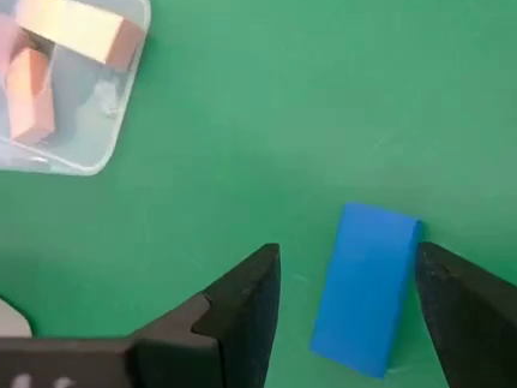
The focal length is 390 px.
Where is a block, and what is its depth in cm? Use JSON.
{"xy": [377, 236], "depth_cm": 14.8}
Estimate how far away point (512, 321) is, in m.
0.06
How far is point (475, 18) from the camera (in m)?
0.15
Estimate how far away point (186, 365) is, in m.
0.05
